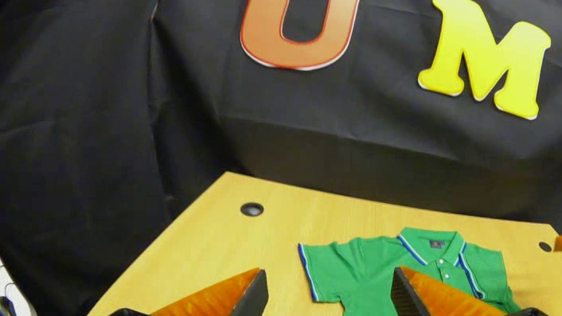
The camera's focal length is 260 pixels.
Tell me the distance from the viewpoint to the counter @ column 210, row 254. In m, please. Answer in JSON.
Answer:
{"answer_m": 0.415}
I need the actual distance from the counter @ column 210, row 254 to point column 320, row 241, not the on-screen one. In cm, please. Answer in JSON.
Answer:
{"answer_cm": 21.2}
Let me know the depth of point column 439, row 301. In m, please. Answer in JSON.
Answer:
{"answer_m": 0.082}
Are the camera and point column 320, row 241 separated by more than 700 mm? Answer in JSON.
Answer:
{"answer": false}
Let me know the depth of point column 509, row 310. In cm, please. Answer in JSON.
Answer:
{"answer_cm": 23.1}
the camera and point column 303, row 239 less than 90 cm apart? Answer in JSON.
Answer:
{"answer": true}
